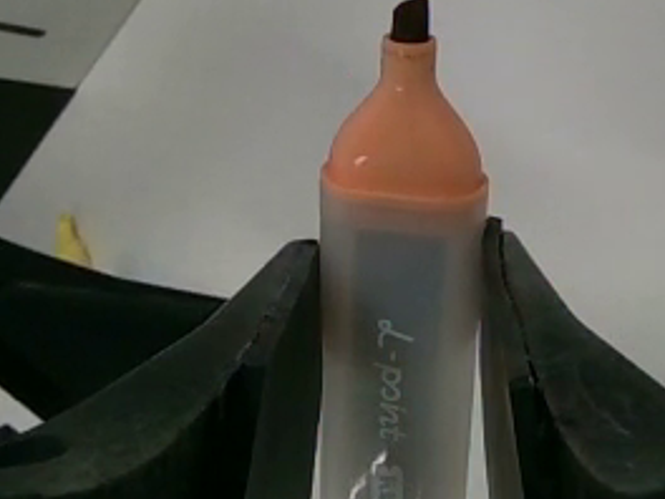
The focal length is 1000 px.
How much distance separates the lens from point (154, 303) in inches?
10.38

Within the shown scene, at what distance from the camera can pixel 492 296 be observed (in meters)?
0.118

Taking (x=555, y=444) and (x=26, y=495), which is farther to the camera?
(x=555, y=444)

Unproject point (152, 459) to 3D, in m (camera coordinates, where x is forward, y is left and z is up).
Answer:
(0.072, 0.012, -0.014)

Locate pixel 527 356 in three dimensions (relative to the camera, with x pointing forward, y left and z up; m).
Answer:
(0.096, -0.019, -0.010)

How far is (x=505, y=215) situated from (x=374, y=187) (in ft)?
0.731

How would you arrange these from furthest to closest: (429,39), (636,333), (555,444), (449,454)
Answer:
(636,333), (449,454), (429,39), (555,444)

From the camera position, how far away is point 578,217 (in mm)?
328

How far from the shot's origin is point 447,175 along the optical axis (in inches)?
5.16

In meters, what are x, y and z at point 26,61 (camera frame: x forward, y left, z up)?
(0.495, 0.148, 0.092)

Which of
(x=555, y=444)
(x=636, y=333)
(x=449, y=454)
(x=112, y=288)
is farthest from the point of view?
(x=636, y=333)

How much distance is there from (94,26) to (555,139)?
0.262 meters

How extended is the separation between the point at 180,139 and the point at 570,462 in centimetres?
41.8

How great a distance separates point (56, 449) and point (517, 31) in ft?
0.972

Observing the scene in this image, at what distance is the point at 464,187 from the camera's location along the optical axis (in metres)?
0.133

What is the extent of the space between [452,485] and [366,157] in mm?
58

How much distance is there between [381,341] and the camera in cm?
14.4

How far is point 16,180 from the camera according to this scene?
0.566 m

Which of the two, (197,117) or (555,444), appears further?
(197,117)

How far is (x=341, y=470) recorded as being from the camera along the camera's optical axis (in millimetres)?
158

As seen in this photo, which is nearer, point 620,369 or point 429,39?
point 620,369

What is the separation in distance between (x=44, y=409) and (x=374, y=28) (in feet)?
0.622

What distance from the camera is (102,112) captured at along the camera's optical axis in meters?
0.515
